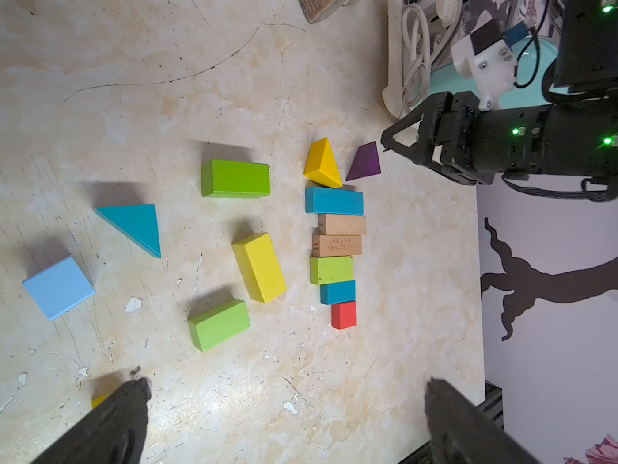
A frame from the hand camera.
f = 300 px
Slicing the image top to bottom at a point between the light-blue block at pixel <58, 286> and the light blue block at pixel <323, 200>, would the light blue block at pixel <323, 200> be in the left or right half?
Answer:
right
If a push sent the light-blue block at pixel <58, 286> sliding toward the yellow cube at pixel <255, 255>, which direction would it head from the camera's viewpoint, right or left?
Answer:
right
If this photo were flipped upside down, would the light-blue block at pixel <58, 286> appear below the light blue block at pixel <323, 200>?
Answer:
no
If the photo is trimmed a little at a time from the top, which of the light-blue block at pixel <58, 286> or the light blue block at pixel <323, 200> gets cut off first?
Answer:
the light blue block
Would it be correct to say the light-blue block at pixel <58, 286> sits farther from the lens than the light blue block at pixel <323, 200>?
Answer:
no
If I tell someone to run a cable straight from the camera to one object, which needs more cable, the light blue block at pixel <323, 200> or the light-blue block at pixel <58, 286>?
Answer:
the light blue block
